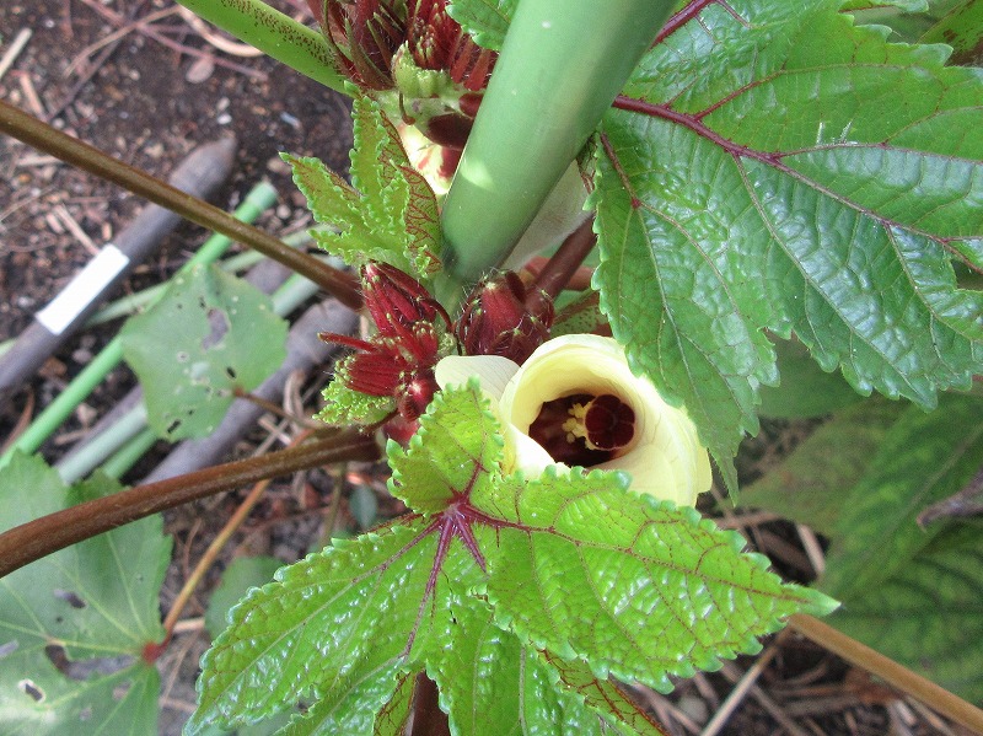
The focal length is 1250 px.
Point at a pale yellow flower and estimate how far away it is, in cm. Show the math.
Location: (580, 386)
Edge pixels: (450, 356), (708, 467)
Size in pixels = √((708 - 450)² + (467 - 356)²) = 281 px
Physical size ≈ 8.3 cm
Depth = focal length × physical size / size in pixels = 1250 × 8.3 / 281 = 36.9 cm
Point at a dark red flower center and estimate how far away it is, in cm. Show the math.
Location: (584, 428)
Edge pixels: (528, 433), (634, 424)
Size in pixels = √((634 - 528)² + (433 - 424)²) = 106 px
Physical size ≈ 3.4 cm
Depth = focal length × physical size / size in pixels = 1250 × 3.4 / 106 = 40.1 cm
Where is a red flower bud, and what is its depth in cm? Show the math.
Location: (503, 320)
Edge pixels: (460, 318), (552, 323)
Size in pixels = √((552 - 460)² + (323 - 318)²) = 92 px
Physical size ≈ 2.9 cm
Depth = focal length × physical size / size in pixels = 1250 × 2.9 / 92 = 39.4 cm
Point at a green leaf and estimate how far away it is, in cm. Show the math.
Location: (627, 578)
Edge pixels: (474, 504), (828, 610)
Size in pixels = √((828 - 474)² + (610 - 504)²) = 370 px
Physical size ≈ 9.6 cm
Depth = focal length × physical size / size in pixels = 1250 × 9.6 / 370 = 32.4 cm
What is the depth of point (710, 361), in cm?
35.9
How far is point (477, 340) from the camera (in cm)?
39.6
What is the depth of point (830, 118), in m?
0.36
